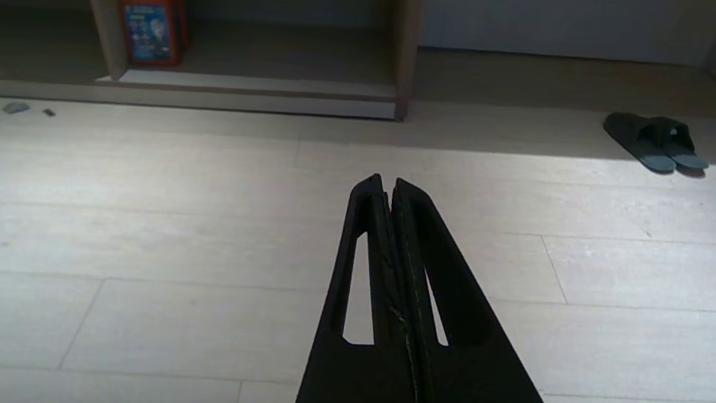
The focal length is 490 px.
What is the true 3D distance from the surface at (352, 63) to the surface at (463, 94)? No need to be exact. About 0.4 meters, straight-line.
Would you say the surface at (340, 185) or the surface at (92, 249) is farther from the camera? The surface at (340, 185), I'd say.
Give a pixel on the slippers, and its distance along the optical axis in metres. (656, 142), 1.4 meters
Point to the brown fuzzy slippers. This photo doesn't show any brown fuzzy slippers.
